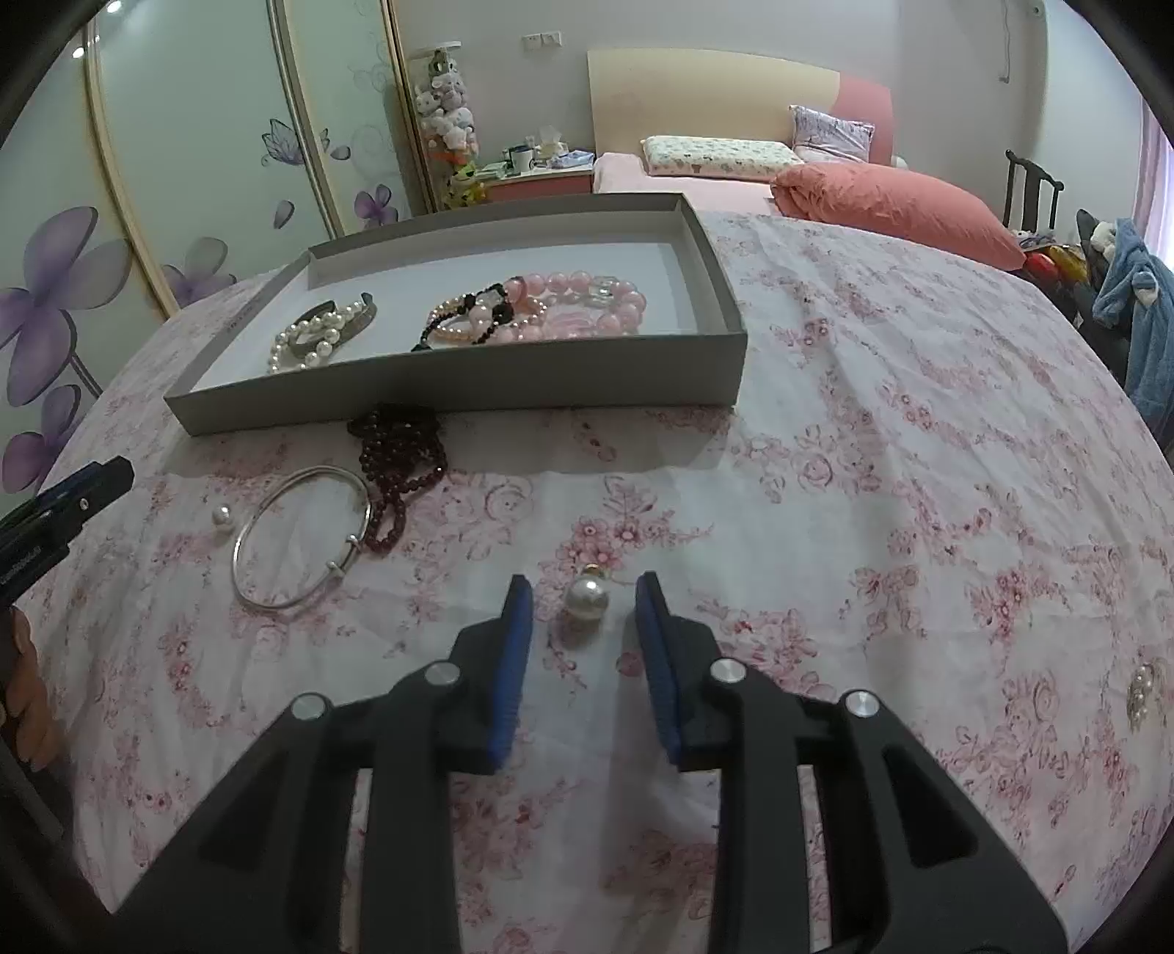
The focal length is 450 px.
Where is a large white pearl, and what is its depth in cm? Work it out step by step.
Pixel: (588, 597)
Opposite edges: (577, 618), (598, 576)
Apparent size = sqrt((598 - 577)**2 + (618 - 576)**2) = 47 px
Physical size ~ 1.3 cm
Distance from the camera = focal length * physical size / apparent size = 450 * 1.3 / 47 = 12.4 cm
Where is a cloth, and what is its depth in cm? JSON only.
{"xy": [927, 508], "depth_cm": 13.7}
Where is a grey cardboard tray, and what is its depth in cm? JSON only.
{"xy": [687, 365], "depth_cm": 16.2}
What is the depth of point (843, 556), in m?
0.13
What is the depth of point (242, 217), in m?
0.84
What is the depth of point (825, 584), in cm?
12.5
